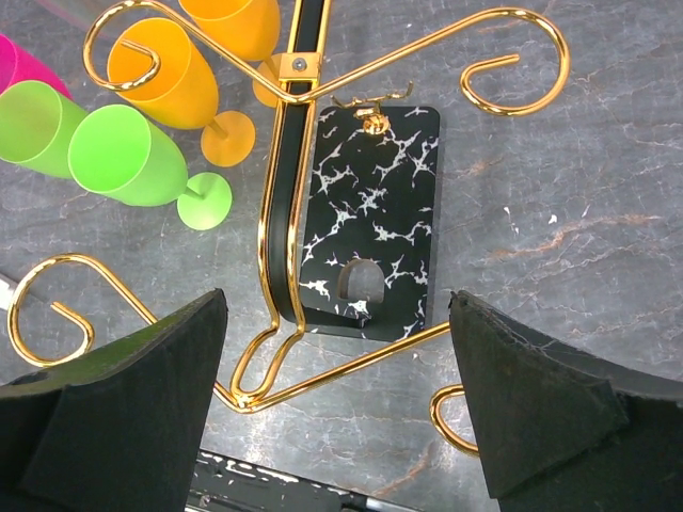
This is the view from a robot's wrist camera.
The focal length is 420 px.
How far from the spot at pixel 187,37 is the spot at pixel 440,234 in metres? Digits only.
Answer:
0.313
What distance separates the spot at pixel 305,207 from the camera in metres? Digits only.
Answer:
0.484
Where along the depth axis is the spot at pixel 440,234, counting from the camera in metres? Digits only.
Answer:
0.459
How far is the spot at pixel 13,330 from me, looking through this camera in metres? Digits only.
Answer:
0.203
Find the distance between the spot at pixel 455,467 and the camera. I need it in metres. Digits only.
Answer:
0.420
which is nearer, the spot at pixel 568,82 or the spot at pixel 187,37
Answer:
spot at pixel 187,37
